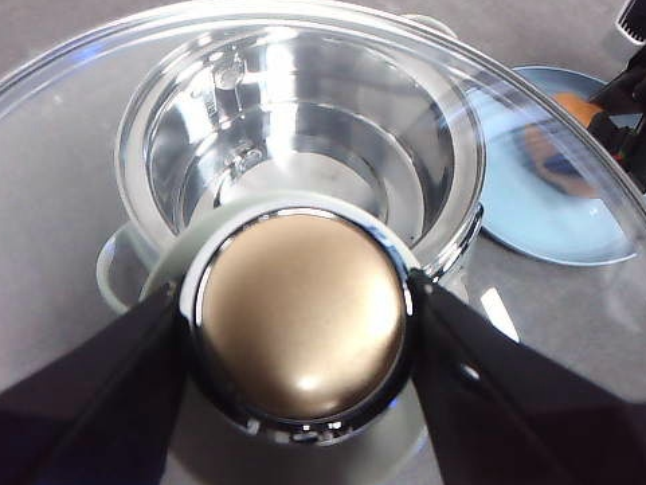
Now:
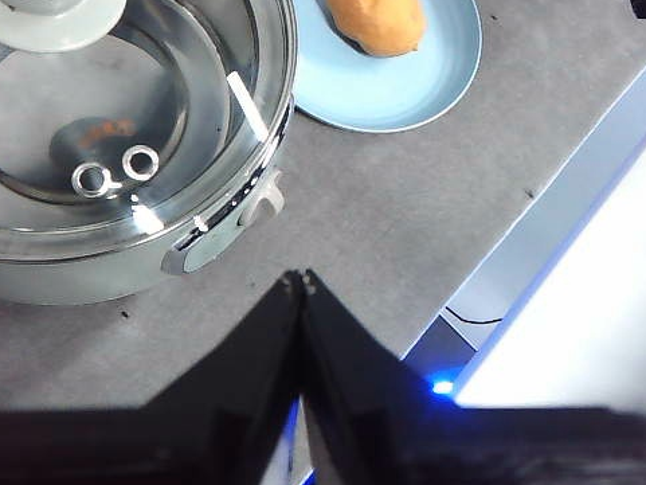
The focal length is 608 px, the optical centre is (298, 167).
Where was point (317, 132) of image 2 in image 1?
[505, 258]
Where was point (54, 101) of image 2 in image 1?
hidden
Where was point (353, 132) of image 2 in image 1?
[544, 262]
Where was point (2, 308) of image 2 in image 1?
hidden
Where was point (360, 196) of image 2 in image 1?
[546, 325]
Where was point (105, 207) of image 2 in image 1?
hidden
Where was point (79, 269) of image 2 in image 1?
hidden
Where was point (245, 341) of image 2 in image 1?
on the gripper
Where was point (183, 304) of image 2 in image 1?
hidden
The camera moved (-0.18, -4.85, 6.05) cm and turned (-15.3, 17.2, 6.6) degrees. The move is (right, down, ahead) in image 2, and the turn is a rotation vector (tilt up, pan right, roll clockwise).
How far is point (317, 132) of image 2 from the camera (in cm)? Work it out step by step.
Match in image 1: (505, 258)
Lens distortion: small
With the camera's turn undone = (505, 258) rotated by (15.3, -17.2, -6.6) degrees = (314, 80)
Disparity in y = 80 - 132 = -52 px
Pixels from centre = 80 - 167 = -87 px
Depth = (focal length × move down - pixels from centre × move ahead) / disparity = (608 × (-4.85) - (-87) × 6.05) / (-52) = (-2948.8 - (-526.35)) / (-52) = -2422.45 / (-52) = 46.6 cm
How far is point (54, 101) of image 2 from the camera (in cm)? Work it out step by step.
Match in image 1: hidden, so can't triangulate
Depth ≈ 39.2 cm
